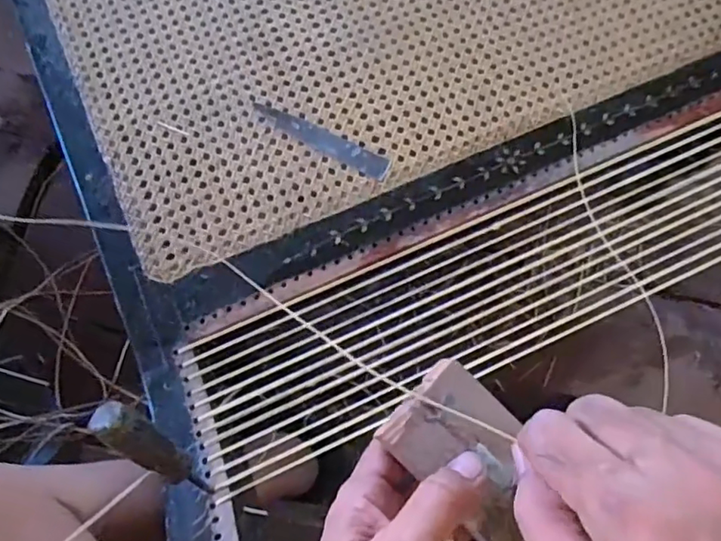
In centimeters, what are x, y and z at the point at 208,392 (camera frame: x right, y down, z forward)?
(-12.3, 9.9, 46.9)

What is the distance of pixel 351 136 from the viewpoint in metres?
0.546

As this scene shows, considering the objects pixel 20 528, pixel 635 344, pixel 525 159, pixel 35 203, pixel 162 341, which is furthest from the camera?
pixel 35 203

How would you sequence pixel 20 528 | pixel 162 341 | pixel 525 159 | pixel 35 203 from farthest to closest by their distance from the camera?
1. pixel 35 203
2. pixel 525 159
3. pixel 162 341
4. pixel 20 528

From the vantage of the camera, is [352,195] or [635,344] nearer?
[352,195]

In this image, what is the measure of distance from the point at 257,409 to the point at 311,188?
20.2 cm

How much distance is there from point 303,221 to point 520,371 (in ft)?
1.506

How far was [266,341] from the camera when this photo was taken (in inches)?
19.33

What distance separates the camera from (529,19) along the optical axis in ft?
1.932

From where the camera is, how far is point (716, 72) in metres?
0.573

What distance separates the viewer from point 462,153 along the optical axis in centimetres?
54.4

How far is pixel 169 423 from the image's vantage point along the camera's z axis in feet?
1.494

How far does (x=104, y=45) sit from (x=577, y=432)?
1.828ft

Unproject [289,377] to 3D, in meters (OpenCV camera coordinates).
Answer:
(-0.057, 0.087, 0.471)

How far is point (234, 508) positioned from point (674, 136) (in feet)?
1.634

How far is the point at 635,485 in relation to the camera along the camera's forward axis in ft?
0.642

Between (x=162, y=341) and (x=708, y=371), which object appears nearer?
(x=162, y=341)

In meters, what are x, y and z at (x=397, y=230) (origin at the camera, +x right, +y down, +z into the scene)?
(0.033, -0.036, 0.518)

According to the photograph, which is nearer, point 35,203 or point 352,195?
point 352,195

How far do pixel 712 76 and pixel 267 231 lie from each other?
1.509 feet

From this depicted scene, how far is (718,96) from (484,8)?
24.4 centimetres

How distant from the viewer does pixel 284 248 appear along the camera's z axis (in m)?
0.514

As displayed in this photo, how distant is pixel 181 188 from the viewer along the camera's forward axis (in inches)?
20.78
